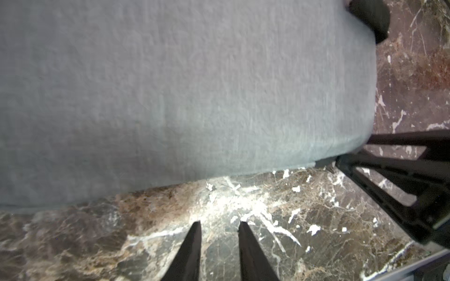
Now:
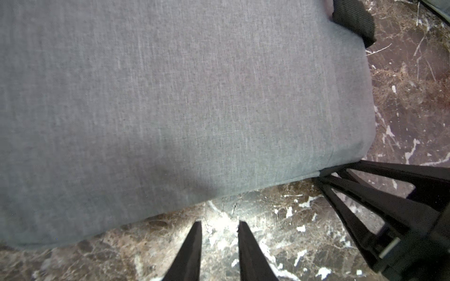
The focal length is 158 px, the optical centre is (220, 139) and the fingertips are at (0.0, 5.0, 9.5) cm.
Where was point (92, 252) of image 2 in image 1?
[88, 206]
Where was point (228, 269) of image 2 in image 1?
[227, 225]
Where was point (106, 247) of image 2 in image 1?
[103, 201]
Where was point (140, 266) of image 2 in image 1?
[140, 221]
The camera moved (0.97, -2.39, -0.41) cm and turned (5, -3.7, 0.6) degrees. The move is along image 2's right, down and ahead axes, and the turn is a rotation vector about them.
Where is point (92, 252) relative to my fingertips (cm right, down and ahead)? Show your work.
Same point in image 1: (88, 206)
Lens distortion: small, but non-square pixels can throw off triangulation
Depth ≈ 11.9 cm
Right of the camera ≈ -9.7 cm
Down from the camera ≈ 8.0 cm
Offset = (right, down, depth) - fingertips = (-9.7, 8.0, 11.9) - (0.0, 5.0, 9.5) = (-9.7, 3.0, 2.4) cm
Would the fingertips close on that exact spot? no
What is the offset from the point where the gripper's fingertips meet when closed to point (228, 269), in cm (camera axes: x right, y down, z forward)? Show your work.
Same point in image 1: (227, 225)
Lens distortion: small, but non-square pixels can throw off triangulation
Depth ≈ 14.6 cm
Right of the camera ≈ 0.8 cm
Down from the camera ≈ 11.3 cm
Offset = (right, down, depth) - fingertips = (0.8, 11.3, 14.6) - (0.0, 5.0, 9.5) = (0.8, 6.3, 5.1) cm
Would the fingertips close on that exact spot? no
